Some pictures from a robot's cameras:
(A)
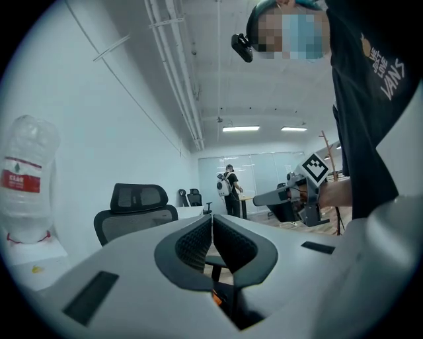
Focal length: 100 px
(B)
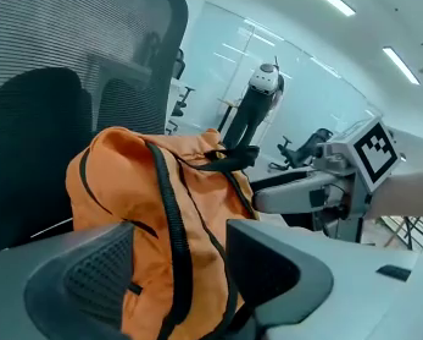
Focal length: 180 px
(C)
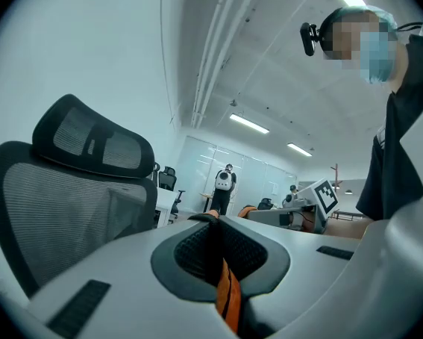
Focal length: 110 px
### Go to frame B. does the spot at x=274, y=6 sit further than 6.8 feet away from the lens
Yes.

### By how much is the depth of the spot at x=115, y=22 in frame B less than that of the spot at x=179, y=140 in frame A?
8.2 feet.

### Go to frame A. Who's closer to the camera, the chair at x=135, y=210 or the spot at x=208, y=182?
The chair at x=135, y=210.

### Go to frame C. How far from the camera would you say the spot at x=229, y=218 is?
0.3 feet.

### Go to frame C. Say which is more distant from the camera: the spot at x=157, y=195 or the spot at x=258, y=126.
The spot at x=258, y=126.

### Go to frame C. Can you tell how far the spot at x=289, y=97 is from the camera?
7.9 feet.

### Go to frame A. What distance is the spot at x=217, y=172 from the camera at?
12.9 feet.

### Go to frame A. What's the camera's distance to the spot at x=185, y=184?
9.6 feet.

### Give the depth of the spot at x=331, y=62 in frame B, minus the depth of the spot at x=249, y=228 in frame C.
10.7 feet.

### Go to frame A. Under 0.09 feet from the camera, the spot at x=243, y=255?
No.

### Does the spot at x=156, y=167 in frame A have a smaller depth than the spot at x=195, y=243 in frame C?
No.

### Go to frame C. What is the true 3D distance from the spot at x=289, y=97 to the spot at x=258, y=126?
4.1 feet.

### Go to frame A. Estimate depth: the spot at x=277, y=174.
12.6 feet.

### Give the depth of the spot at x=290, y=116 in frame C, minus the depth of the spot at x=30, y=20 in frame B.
9.7 feet.

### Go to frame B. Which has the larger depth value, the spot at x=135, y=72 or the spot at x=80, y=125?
The spot at x=135, y=72.

